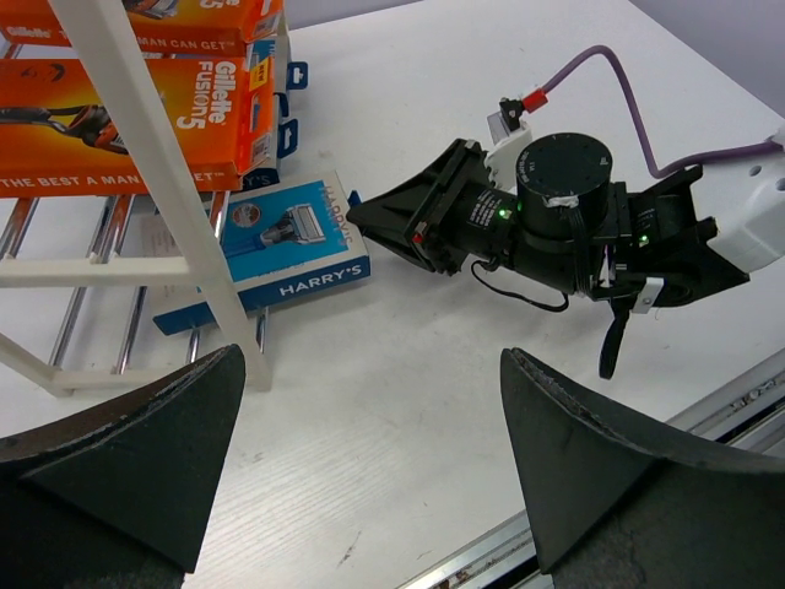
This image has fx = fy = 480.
The estimated depth of the orange box at (202,27) from the camera is 34 cm.
Measured left/right from the fingertips, the orange box at (202,27) sits 13 cm left.
